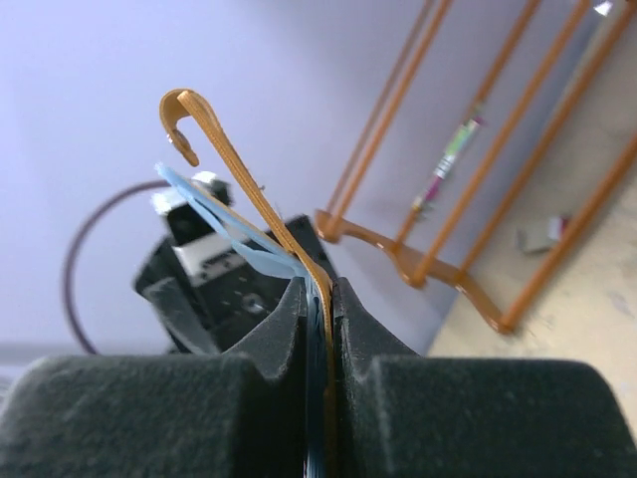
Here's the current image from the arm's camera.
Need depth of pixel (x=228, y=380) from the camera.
Maybe 1.3 in.
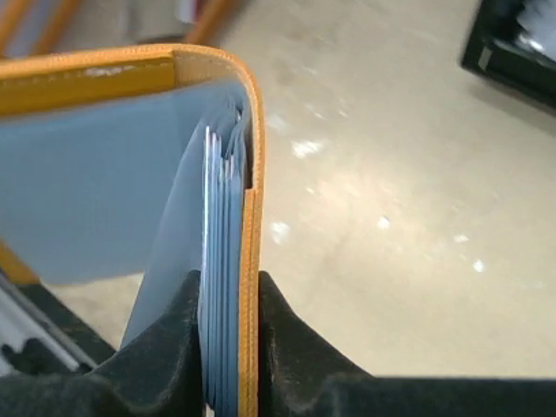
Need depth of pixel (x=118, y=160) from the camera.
Maybe 4.8 in.
